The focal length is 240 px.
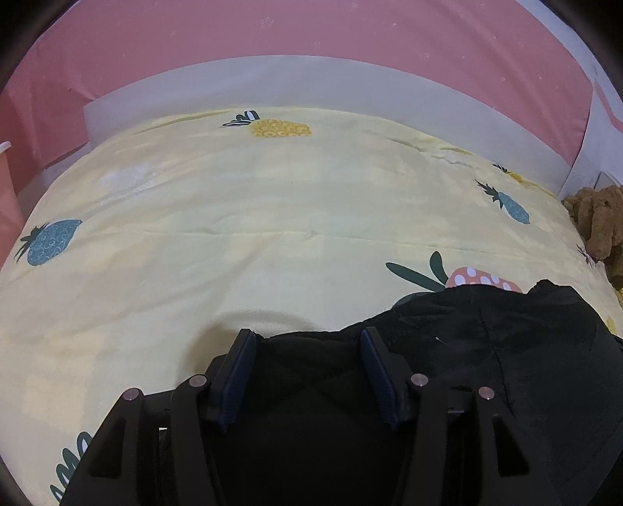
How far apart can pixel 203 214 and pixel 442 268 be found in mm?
245

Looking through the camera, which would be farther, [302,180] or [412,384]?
[302,180]

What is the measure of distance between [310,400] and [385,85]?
0.593 metres

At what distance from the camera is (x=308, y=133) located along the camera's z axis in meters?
0.384

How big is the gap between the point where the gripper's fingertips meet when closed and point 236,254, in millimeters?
97

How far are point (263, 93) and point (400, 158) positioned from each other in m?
0.330

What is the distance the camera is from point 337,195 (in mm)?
266

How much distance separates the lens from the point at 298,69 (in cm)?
37.9

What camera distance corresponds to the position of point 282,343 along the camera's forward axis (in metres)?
0.124

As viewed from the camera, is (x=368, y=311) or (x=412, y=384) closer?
(x=412, y=384)

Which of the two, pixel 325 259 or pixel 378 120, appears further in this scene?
pixel 378 120

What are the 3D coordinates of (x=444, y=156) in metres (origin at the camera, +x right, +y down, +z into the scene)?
(0.316, -0.268, 0.443)

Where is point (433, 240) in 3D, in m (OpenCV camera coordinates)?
(0.139, -0.035, 0.239)

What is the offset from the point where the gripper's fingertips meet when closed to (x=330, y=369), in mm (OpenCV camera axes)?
(11, 14, -18)

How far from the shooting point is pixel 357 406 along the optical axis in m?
0.095

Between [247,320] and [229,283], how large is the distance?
0.034 metres

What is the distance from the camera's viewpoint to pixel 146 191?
9.21 inches

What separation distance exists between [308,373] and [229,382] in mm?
46

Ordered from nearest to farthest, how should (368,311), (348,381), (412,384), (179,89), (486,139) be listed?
(412,384) → (348,381) → (368,311) → (179,89) → (486,139)

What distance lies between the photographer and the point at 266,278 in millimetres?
181

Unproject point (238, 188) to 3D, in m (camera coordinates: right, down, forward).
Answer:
(-0.079, -0.095, 0.253)

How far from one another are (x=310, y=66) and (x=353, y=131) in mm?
186

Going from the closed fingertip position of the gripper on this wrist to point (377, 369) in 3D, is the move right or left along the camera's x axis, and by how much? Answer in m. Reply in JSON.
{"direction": "right", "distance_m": 0.029}

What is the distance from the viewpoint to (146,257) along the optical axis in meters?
0.174

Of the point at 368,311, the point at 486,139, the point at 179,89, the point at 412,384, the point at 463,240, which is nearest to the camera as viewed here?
the point at 412,384

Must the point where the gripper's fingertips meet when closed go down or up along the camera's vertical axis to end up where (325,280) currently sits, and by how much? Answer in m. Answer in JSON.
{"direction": "up", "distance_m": 0.028}

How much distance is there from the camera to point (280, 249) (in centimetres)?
20.1
